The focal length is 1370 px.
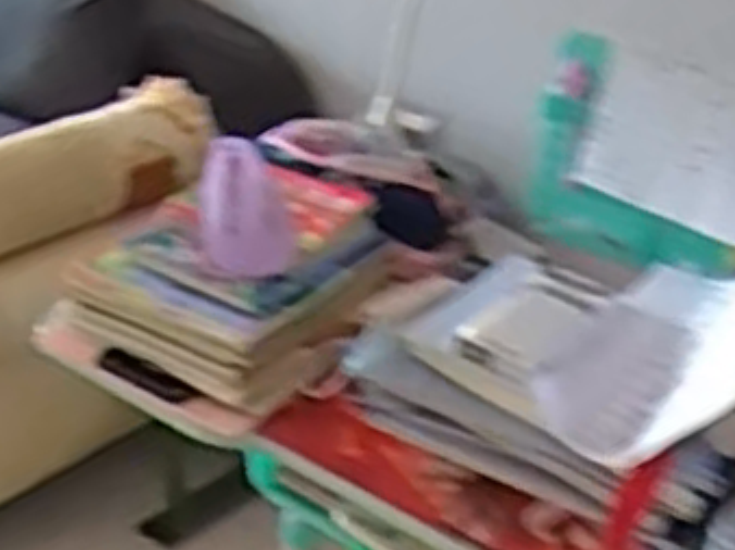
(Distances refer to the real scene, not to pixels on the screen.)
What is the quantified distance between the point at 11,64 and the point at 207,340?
111.0 cm

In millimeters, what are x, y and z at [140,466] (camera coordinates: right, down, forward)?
(-319, 268, 1923)

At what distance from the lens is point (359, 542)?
113.5 cm

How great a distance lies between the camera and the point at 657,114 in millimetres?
1223

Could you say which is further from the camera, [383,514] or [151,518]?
[151,518]

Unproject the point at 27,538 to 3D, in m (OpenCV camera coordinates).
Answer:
(-0.449, 0.347, 1.803)

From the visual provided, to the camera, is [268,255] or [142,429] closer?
[268,255]

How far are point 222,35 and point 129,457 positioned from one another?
705 mm

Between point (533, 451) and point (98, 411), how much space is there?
95.9 cm

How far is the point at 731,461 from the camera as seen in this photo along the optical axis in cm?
99.6

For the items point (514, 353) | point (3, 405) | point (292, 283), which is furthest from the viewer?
point (3, 405)

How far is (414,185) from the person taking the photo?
1.281 meters

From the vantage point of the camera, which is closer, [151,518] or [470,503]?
[470,503]

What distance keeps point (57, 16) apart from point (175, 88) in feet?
0.939

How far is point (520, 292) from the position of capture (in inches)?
44.78

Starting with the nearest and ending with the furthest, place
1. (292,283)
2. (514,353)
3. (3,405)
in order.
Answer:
(514,353) → (292,283) → (3,405)

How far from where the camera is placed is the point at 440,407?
1096 mm

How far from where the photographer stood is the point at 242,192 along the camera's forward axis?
1225mm

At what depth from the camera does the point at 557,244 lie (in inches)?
52.17

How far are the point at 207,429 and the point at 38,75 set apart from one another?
113.6cm

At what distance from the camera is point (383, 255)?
4.132ft

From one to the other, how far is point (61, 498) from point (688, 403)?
1100 millimetres

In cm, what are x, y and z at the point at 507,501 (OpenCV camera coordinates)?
(10.8, 17.4, 107.2)
